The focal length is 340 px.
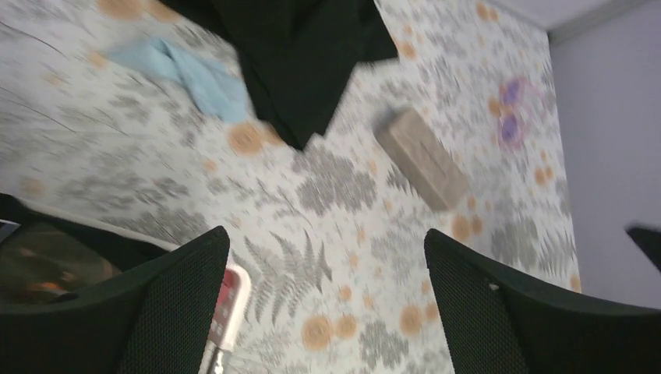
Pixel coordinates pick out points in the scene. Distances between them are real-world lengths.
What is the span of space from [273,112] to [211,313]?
0.968 feet

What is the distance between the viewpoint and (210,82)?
0.358 m

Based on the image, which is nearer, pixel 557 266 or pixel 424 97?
pixel 424 97

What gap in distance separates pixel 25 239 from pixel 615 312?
266mm

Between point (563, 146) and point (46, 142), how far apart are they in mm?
956

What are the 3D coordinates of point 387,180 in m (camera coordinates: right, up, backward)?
(0.079, 0.015, -0.478)

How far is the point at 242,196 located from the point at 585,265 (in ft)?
2.635

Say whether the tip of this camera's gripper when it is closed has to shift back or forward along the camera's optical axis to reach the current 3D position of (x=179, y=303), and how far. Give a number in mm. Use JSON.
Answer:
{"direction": "back", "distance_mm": 49}

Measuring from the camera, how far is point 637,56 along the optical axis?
27.51 inches

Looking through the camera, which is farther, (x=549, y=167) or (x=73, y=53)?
(x=549, y=167)

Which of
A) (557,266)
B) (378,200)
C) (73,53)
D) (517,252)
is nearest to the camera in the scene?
(73,53)

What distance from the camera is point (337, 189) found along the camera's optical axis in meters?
0.433

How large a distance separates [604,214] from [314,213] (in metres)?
0.702

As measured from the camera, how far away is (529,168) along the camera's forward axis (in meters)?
0.673

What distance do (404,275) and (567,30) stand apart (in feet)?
2.527

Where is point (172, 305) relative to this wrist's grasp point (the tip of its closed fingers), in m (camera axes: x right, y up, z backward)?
(-0.044, -0.014, 0.054)

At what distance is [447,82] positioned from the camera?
57.9cm

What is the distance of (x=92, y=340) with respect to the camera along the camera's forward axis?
2.51 inches

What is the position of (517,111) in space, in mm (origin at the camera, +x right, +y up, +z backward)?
(381, 163, -683)

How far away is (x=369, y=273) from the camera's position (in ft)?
1.441

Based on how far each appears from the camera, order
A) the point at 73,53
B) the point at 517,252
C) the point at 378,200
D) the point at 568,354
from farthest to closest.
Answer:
the point at 517,252 → the point at 378,200 → the point at 73,53 → the point at 568,354

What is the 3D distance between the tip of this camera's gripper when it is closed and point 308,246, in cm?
25.7

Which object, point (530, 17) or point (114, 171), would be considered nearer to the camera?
point (114, 171)

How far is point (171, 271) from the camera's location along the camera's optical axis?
0.095m

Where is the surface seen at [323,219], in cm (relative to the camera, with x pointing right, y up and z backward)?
(-1.0, -3.6, -41.7)

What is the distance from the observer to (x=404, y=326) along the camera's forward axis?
1.493ft

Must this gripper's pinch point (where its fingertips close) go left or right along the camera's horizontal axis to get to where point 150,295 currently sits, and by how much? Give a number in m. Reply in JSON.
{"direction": "left", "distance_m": 0.044}
